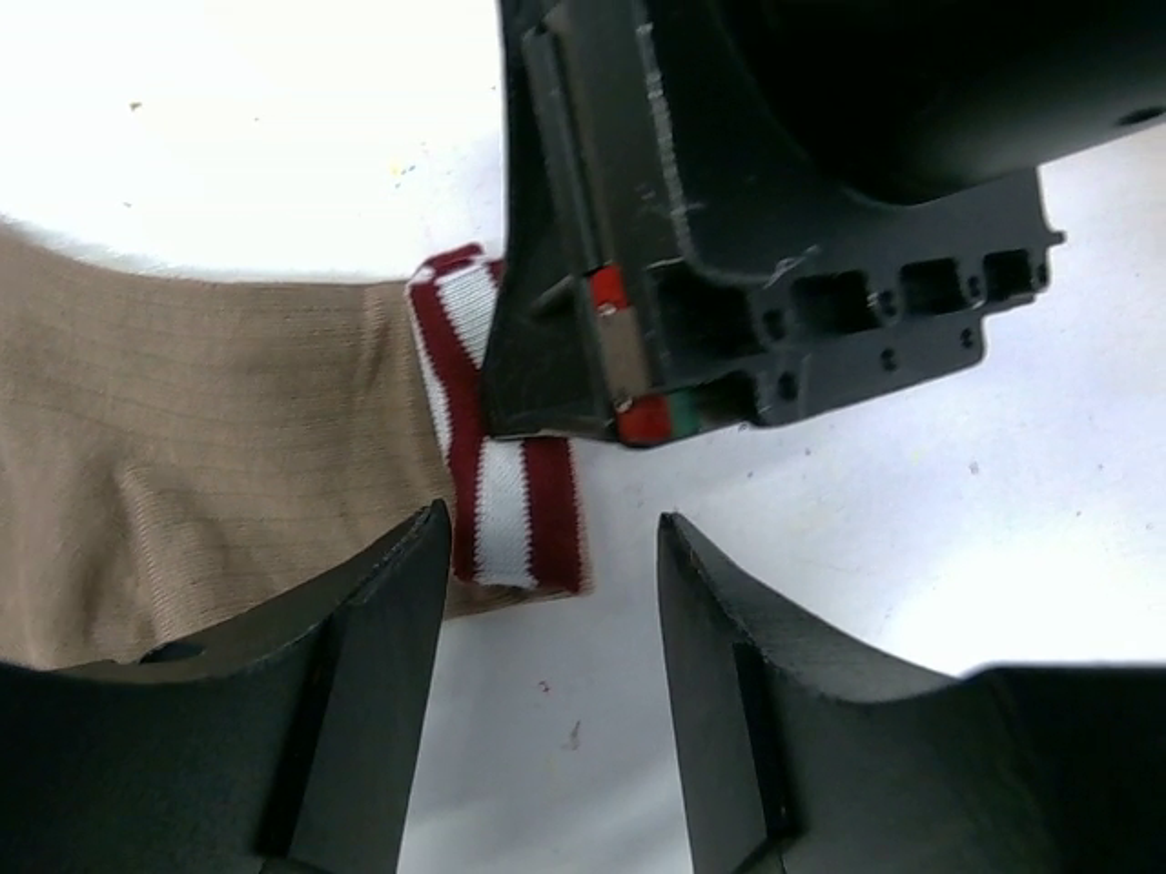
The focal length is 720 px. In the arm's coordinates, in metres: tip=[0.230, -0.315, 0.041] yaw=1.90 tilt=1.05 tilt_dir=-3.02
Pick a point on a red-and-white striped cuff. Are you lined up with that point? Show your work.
Red-and-white striped cuff: pixel (520, 538)
Where the gripper would land if lowered straight down: (526, 527)
Gap right in the image ≈ -0.001 m
Gap up in the image ≈ -0.003 m
Image right, in the arm's axes = (cos(yaw), sin(yaw)) = (cos(1.90), sin(1.90)) = (-0.323, 0.946)
Image up, in the arm's axes = (-sin(yaw), cos(yaw)) = (-0.946, -0.323)
Move = gap right × image right + gap up × image up = -0.001 × (-0.323, 0.946) + (-0.003) × (-0.946, -0.323) = (0.003, 0.000) m
New position = tip + move = (0.230, -0.315) + (0.003, 0.000) = (0.233, -0.315) m
Length of the move = √(0.003² + 0.000²) = 0.003 m
Lined up (within 0.02 m)? 0.003 < 0.02, so yes
